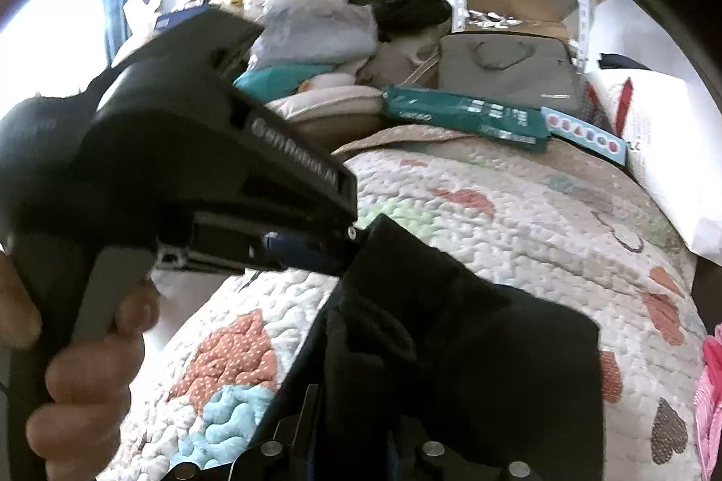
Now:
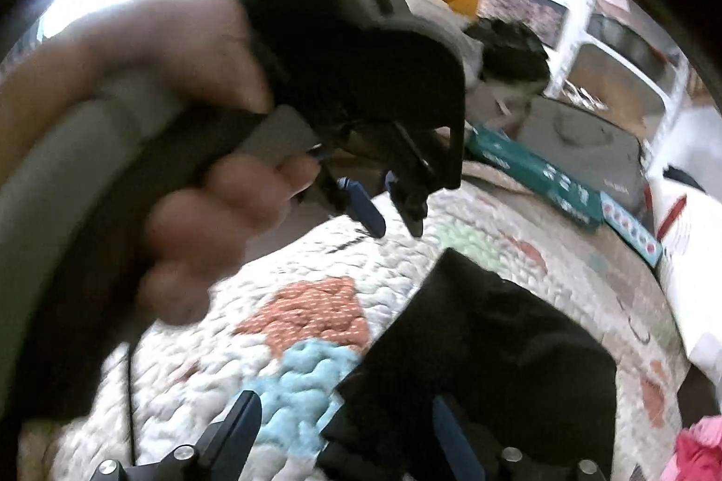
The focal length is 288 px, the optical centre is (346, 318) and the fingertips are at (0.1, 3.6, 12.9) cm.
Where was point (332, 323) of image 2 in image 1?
[243, 365]
